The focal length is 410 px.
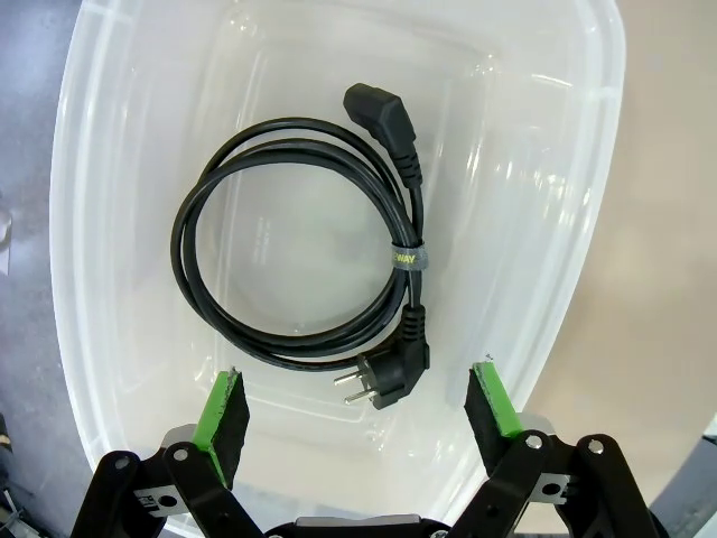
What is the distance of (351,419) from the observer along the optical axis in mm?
292

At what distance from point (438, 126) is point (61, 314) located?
22.7cm

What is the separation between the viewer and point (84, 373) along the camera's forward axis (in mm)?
180

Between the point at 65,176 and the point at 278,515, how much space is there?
0.357 m

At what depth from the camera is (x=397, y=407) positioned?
29.4 centimetres

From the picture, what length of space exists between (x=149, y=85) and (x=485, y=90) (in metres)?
0.187

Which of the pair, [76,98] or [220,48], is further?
[220,48]

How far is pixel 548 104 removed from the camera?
21.8cm

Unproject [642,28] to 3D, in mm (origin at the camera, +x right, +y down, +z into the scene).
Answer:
(195, -169, 190)

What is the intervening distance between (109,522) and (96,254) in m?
0.148

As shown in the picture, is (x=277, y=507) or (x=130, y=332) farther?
(x=277, y=507)

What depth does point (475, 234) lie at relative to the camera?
9.80 inches

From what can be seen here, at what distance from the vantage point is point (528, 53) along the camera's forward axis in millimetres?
208

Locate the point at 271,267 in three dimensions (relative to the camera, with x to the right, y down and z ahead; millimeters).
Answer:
(-55, -6, 256)

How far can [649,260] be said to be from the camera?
0.801ft

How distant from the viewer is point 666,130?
0.696 ft

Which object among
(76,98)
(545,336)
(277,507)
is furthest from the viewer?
(277,507)
